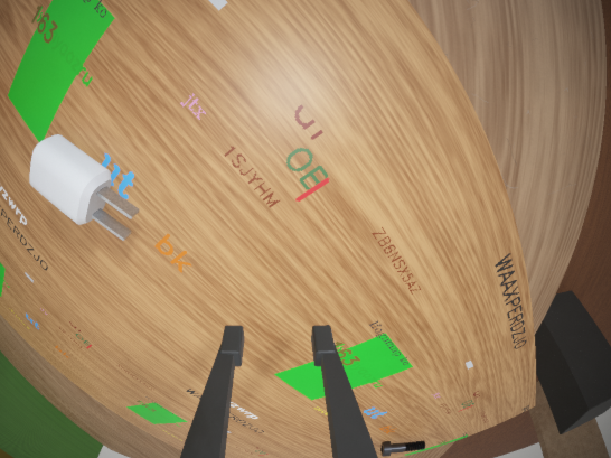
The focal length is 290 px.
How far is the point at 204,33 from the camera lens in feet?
0.25

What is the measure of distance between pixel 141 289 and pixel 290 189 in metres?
0.10

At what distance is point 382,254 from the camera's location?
11.4 cm

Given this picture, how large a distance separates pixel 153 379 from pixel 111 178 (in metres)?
0.17

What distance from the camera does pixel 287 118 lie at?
0.296 feet

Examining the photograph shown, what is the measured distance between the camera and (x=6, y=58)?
7.1cm

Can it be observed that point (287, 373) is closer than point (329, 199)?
No

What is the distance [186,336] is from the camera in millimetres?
150

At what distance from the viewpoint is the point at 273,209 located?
10.7cm

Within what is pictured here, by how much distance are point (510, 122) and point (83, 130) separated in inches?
6.68

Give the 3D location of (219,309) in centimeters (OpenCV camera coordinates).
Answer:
(-4.2, 4.0, 13.6)

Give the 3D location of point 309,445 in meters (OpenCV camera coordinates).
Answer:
(0.007, 0.209, 0.228)

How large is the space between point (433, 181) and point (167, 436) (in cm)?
39.2

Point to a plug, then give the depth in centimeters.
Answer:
(77, 185), 8.5 centimeters

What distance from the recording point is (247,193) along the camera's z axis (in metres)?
0.10

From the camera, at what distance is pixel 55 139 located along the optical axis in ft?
0.28

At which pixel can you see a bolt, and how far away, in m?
(401, 447), 0.207 m

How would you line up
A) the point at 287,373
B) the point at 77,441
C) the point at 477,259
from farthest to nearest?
1. the point at 77,441
2. the point at 287,373
3. the point at 477,259

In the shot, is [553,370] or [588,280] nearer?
[553,370]
